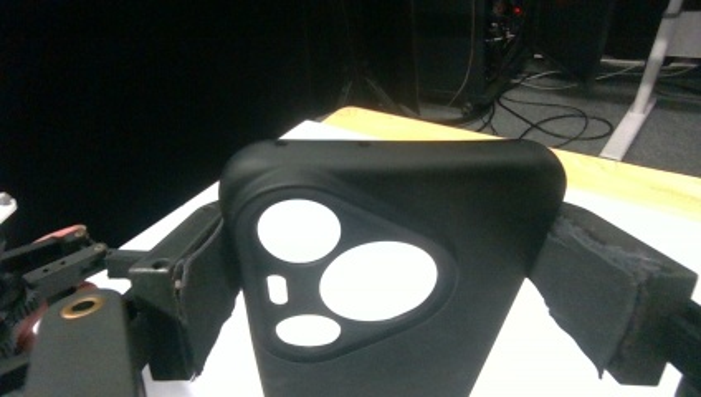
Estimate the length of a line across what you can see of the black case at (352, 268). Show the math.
Actual size: about 6.9 cm
Opposite edges: (242, 268), (528, 268)
Size in pixels = 528 - 242 = 286 px
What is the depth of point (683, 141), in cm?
129.5
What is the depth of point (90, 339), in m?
0.06
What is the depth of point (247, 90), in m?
1.21
